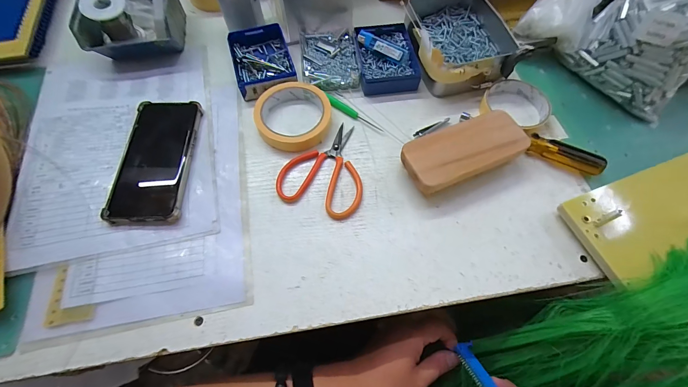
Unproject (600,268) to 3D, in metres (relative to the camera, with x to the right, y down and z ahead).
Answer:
(0.261, 0.076, 0.308)

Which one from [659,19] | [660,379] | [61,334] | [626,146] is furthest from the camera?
[626,146]

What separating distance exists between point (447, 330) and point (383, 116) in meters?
0.28

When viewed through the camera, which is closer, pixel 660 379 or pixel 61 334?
pixel 660 379

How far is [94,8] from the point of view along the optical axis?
0.39 meters

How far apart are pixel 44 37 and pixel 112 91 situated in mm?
183

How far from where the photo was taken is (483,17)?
1.495 ft

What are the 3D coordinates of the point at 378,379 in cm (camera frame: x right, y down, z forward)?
(3.7, 20.0, 32.8)

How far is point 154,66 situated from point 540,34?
21.57 inches

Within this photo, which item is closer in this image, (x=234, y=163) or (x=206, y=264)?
(x=206, y=264)

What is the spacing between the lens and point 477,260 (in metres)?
0.32

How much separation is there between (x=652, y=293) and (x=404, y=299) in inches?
8.63

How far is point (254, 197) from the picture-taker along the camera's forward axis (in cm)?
35.5

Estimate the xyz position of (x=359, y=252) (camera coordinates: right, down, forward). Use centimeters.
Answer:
(1.6, 6.3, 32.5)

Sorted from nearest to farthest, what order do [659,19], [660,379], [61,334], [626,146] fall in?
1. [660,379]
2. [61,334]
3. [659,19]
4. [626,146]

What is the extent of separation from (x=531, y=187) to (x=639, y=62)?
0.20m

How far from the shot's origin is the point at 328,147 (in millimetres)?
380

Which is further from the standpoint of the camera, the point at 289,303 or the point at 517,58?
the point at 517,58

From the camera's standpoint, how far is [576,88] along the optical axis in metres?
0.43

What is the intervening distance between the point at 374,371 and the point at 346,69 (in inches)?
14.93

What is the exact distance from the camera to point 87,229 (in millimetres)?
335

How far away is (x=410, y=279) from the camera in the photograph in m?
0.31

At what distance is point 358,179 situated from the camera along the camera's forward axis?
0.36 m
